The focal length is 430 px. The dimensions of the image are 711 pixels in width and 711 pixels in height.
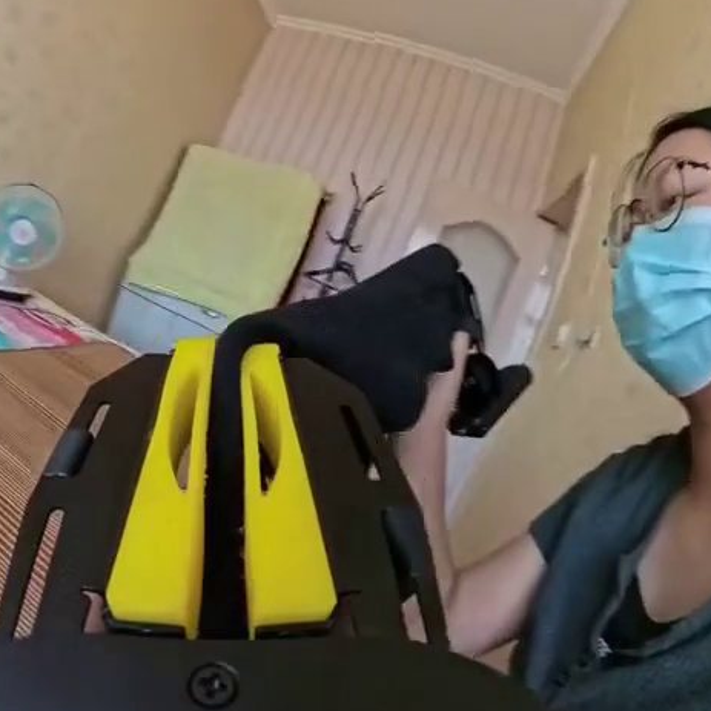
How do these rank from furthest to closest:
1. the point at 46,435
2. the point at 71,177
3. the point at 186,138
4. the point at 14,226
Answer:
the point at 186,138
the point at 71,177
the point at 14,226
the point at 46,435

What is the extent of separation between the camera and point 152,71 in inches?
91.36

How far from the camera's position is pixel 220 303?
9.050 feet

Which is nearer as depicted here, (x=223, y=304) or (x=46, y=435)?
(x=46, y=435)

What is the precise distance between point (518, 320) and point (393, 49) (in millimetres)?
2347

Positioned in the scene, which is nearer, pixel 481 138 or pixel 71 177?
pixel 71 177

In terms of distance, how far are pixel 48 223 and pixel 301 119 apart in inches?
89.05

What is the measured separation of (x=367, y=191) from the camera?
123.18 inches

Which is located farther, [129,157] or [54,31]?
[129,157]

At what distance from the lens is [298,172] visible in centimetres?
287.0

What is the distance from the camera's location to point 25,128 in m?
1.61

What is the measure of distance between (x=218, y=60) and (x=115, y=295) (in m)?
2.09

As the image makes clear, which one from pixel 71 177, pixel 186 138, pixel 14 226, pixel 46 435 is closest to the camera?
pixel 46 435

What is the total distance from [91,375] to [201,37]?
2.88 m

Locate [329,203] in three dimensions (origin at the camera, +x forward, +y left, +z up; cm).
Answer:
(313.1, 16.1, 112.5)

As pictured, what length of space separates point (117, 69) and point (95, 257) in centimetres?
125.6

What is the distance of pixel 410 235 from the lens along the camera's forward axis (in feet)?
10.23

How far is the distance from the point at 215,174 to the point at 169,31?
1.11 metres

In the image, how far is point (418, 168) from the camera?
310.9 cm

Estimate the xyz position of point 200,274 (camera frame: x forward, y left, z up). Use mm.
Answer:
(2795, 1043, 564)

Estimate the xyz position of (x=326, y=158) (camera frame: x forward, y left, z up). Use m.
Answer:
(3.144, 0.168, 1.496)

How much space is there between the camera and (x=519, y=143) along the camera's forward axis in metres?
3.07

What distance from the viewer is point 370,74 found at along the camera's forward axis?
3.13 metres
